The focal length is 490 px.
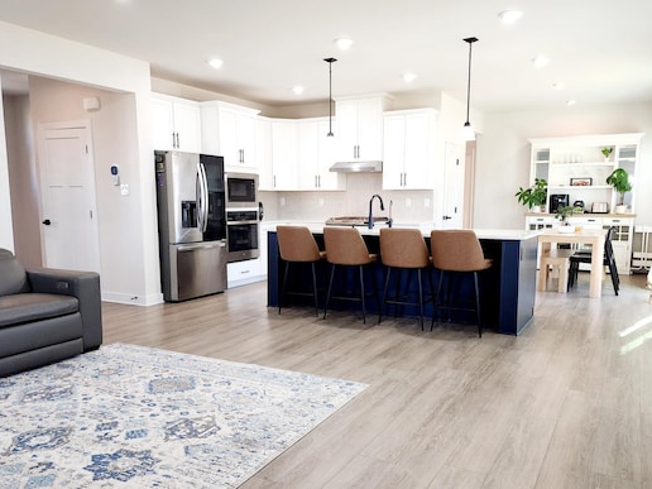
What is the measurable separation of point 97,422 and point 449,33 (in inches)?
163

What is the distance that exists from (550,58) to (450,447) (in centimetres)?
453

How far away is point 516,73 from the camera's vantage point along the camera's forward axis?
5.94 meters

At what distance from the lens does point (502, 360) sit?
3.66 m

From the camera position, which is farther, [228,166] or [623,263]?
[623,263]

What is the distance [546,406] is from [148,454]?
2214 mm

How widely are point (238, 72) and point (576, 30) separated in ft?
12.1

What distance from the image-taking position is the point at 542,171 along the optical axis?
28.0 ft

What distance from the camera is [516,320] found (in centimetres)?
428

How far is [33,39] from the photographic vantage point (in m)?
4.37

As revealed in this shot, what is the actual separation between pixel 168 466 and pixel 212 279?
407 centimetres

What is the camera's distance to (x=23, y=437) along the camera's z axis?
8.02ft

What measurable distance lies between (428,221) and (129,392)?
202 inches

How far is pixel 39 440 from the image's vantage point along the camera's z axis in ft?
7.95

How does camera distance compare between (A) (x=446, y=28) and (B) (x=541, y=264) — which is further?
(B) (x=541, y=264)

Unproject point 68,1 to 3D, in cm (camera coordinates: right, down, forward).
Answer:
(-197, -186, 370)

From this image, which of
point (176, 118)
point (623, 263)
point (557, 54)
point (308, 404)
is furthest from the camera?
point (623, 263)

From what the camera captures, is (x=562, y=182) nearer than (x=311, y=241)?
No

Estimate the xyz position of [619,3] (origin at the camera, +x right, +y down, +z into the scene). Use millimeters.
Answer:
(2240, -1841, 3721)

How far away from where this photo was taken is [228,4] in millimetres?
3769

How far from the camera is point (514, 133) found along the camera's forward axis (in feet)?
29.1

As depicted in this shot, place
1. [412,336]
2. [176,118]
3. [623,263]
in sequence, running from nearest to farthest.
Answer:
[412,336], [176,118], [623,263]

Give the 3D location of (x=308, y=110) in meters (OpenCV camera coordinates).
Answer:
(-0.29, -2.24, 8.10)
